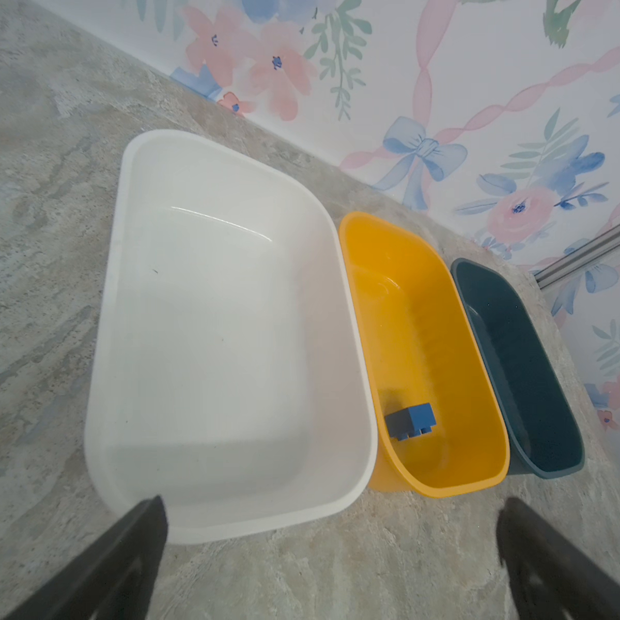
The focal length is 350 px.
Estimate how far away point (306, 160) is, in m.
0.445
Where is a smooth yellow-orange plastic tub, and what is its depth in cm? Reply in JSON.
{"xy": [419, 345], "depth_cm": 40.6}
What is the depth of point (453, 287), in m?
0.388
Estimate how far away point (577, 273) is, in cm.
79.1
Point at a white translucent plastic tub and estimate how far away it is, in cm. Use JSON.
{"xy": [230, 424], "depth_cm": 24.1}
